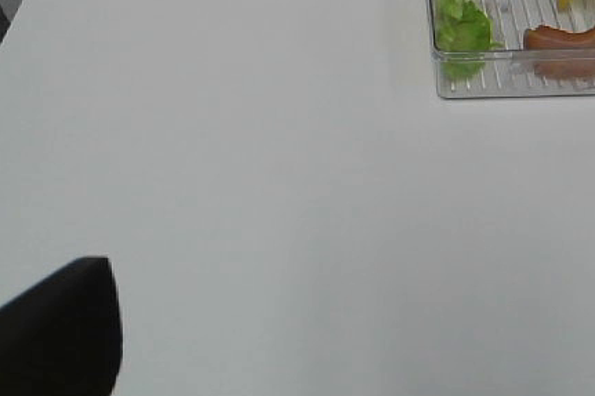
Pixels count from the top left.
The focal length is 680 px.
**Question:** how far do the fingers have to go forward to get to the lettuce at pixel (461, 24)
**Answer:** Estimated 36.8 cm.

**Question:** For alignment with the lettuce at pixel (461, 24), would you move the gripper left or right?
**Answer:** I'd say right.

